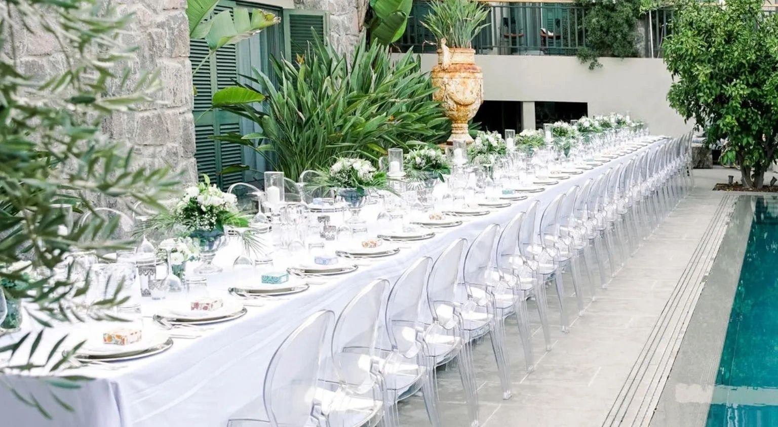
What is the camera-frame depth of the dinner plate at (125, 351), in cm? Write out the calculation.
Edge pixels: (76, 355), (173, 342)
True size parallel to the image plane ≈ 27.4 cm
Apparent size = √((173 - 76)² + (355 - 342)²) = 98 px
Focal length ≈ 950 px
Depth = focal length · true size / apparent size = 950 · 27.4 / 98 = 265.6 cm
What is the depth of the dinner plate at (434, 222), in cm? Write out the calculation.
Edge pixels: (412, 223), (462, 222)
True size parallel to the image plane ≈ 27.7 cm
Apparent size = √((462 - 412)² + (223 - 222)²) = 50 px
Depth = focal length · true size / apparent size = 950 · 27.7 / 50 = 526.3 cm
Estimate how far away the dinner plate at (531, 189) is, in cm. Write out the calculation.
Edge pixels: (513, 188), (545, 189)
True size parallel to the image plane ≈ 22.7 cm
Apparent size = √((545 - 513)² + (189 - 188)²) = 32 px
Depth = focal length · true size / apparent size = 950 · 22.7 / 32 = 673.9 cm
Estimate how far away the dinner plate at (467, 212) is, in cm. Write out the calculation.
Edge pixels: (449, 211), (490, 212)
True size parallel to the image plane ≈ 24.6 cm
Apparent size = √((490 - 449)² + (212 - 211)²) = 41 px
Depth = focal length · true size / apparent size = 950 · 24.6 / 41 = 570.0 cm
